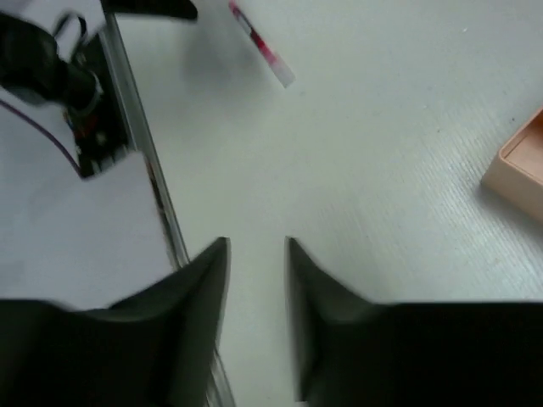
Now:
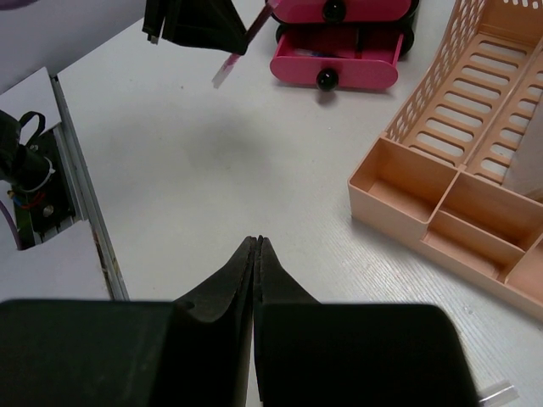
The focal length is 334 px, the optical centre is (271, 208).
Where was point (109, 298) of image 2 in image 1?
[165, 246]
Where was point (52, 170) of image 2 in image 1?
[100, 89]
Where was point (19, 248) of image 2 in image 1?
[81, 178]
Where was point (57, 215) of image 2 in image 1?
[110, 144]
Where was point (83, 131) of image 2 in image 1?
[129, 34]
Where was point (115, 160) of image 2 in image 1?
[166, 76]
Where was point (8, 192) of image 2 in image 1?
[65, 116]
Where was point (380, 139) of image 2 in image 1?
out of view
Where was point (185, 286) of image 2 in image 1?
[245, 245]
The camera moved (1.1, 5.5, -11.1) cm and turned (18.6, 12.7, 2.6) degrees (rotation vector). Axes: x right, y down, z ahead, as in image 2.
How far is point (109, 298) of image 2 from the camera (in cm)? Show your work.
In image 1: (165, 246)
Lens distortion: small
Without the rotation = (165, 246) rotated by (-18.6, -12.7, -2.6) degrees = (63, 384)
Disparity in y = 384 - 298 = 86 px
Pixels from centre = 384 - 208 = 176 px
Depth = (focal length * move down - pixels from centre * move ahead) / disparity = (334 * 5.5 - 176 * (-11.1)) / 86 = (1837 - (-1953.6)) / 86 = 3790.6 / 86 = 44.1 cm
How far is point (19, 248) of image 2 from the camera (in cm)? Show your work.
In image 1: (81, 178)
Lens distortion: small
Without the rotation = (81, 178) rotated by (-18.6, -12.7, -2.6) degrees = (-41, 306)
Disparity in x = -41 - 19 = -60 px
Pixels from centre = -41 - 271 = -312 px
Depth = (focal length * move right - pixels from centre * move ahead) / disparity = (334 * 1.1 - (-312) * (-11.1)) / (-60) = (367.4 - 3463.2) / (-60) = -3095.8 / (-60) = 51.6 cm
